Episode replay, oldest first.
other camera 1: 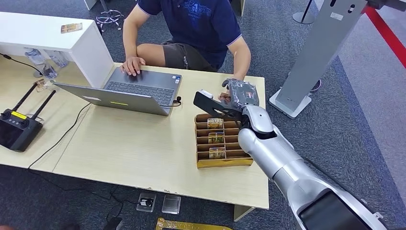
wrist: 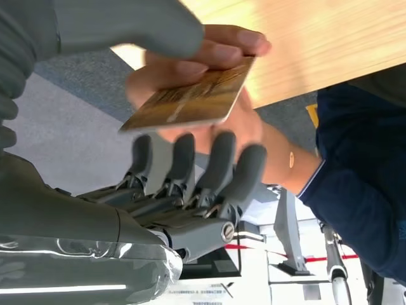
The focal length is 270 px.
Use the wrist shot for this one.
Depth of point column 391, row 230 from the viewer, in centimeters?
39.9 cm
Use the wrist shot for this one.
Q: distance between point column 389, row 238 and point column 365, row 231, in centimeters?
3.4 cm
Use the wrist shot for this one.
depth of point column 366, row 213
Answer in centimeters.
40.5 cm
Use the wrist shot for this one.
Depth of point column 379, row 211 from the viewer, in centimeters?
40.6 cm
